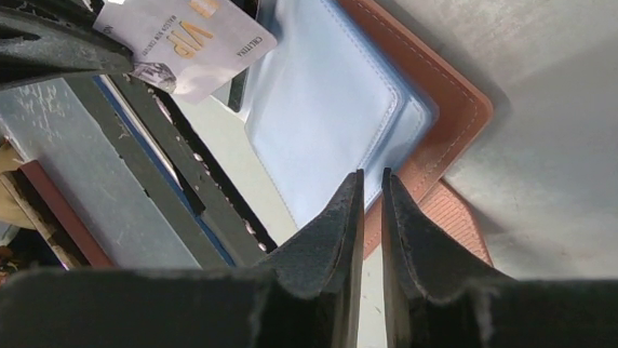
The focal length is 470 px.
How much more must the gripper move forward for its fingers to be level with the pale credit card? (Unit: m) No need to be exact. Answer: 0.06 m.
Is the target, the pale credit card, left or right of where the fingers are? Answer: Left.
